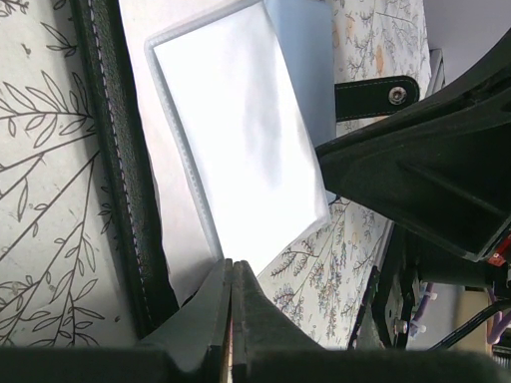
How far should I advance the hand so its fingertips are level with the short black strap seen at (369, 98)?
0.115 metres
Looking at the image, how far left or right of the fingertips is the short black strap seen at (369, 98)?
Right by 0.073 metres
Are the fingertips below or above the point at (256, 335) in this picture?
Above
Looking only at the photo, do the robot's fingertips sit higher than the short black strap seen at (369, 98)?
No
